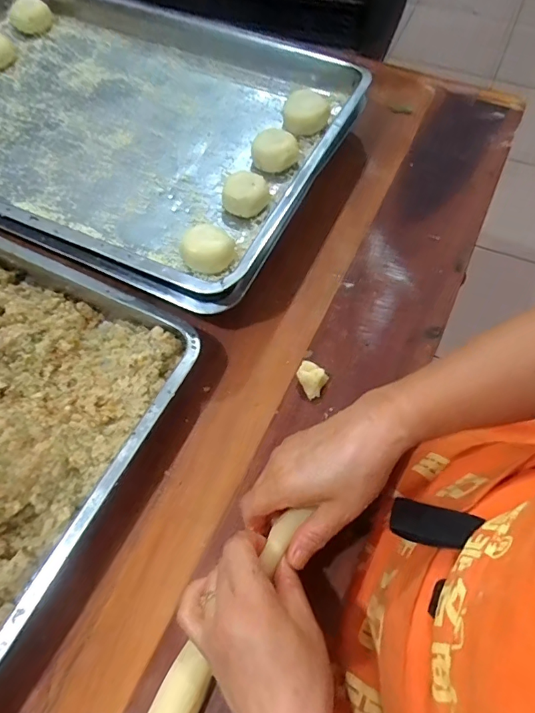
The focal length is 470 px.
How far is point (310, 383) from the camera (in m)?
0.45
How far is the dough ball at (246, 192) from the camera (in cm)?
51.8
